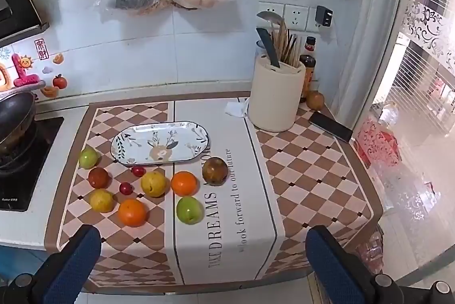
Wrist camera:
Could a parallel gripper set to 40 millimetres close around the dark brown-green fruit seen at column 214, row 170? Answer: No.
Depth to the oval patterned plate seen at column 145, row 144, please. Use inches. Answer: 27.8 inches from the camera.
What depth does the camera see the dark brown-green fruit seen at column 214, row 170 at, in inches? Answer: Depth: 23.1 inches.
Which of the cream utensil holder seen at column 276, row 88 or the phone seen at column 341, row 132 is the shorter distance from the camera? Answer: Pretty sure it's the cream utensil holder.
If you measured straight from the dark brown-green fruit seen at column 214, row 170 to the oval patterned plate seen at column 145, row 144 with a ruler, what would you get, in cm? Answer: Roughly 23.8 centimetres.
